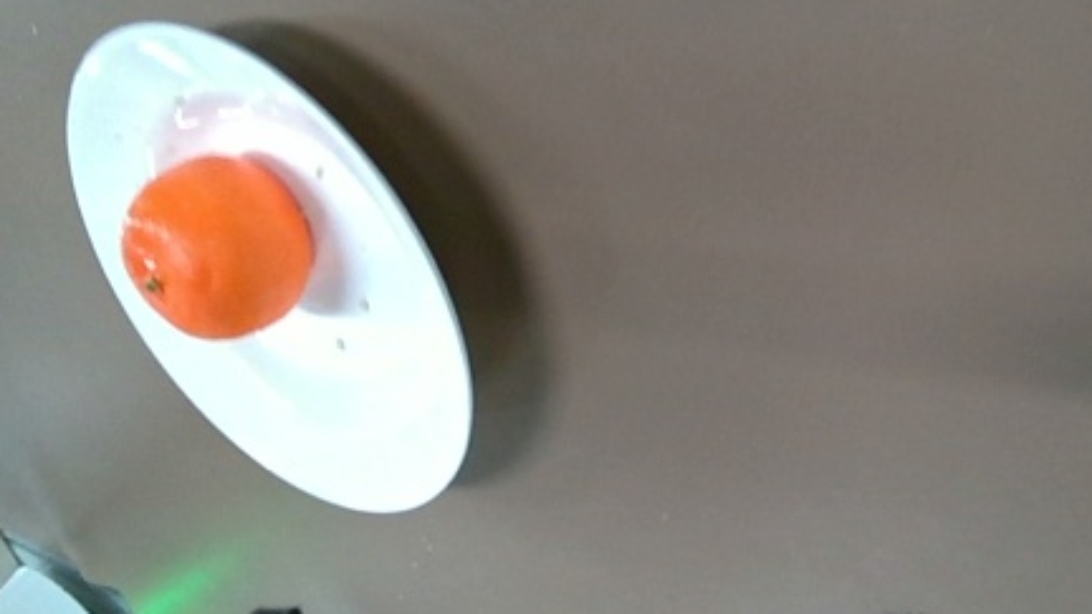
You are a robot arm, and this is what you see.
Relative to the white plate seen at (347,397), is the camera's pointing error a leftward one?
No.
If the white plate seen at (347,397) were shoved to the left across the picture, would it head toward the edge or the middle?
The edge.
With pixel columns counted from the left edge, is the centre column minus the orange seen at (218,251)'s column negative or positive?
Positive.
